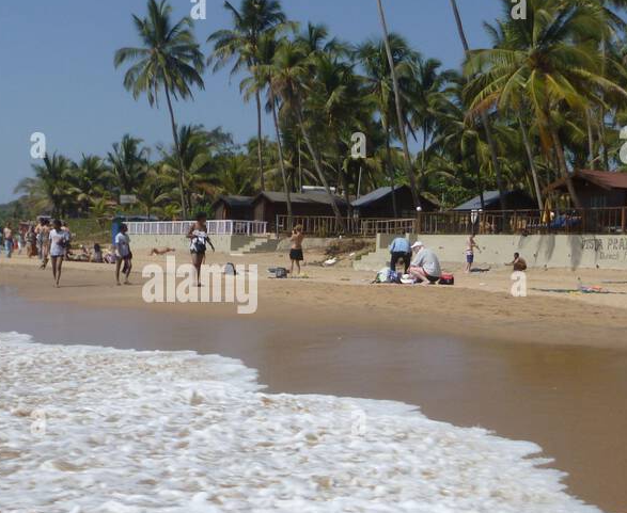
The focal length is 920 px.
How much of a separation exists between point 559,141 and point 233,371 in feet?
104

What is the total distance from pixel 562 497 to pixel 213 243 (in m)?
41.2

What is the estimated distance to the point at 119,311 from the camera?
18.3m

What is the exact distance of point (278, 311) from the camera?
60.2 ft

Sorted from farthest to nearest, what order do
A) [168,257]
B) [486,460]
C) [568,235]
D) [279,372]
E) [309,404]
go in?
[168,257], [568,235], [279,372], [309,404], [486,460]

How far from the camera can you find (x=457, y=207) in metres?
44.0

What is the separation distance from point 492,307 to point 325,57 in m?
37.8

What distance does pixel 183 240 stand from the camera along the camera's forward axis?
159 ft

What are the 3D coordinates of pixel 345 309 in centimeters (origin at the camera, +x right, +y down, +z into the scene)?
(63, 109, 1884)

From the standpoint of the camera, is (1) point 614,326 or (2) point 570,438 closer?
(2) point 570,438

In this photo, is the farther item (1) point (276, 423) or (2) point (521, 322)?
(2) point (521, 322)

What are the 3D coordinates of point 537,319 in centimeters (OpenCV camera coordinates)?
(396, 115, 1700)

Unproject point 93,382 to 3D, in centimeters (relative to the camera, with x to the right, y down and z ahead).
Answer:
(-227, 130, 925)

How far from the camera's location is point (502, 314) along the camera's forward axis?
58.3 ft

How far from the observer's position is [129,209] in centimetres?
6838

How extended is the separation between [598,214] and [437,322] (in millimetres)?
17842

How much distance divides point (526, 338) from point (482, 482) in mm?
8657

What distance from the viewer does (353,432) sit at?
7.15 m

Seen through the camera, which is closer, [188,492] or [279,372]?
[188,492]

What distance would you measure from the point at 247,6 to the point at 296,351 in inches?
1796

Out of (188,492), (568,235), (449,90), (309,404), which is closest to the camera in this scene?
(188,492)

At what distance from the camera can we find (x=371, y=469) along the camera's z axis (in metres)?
5.99

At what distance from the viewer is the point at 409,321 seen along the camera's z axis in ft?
55.1
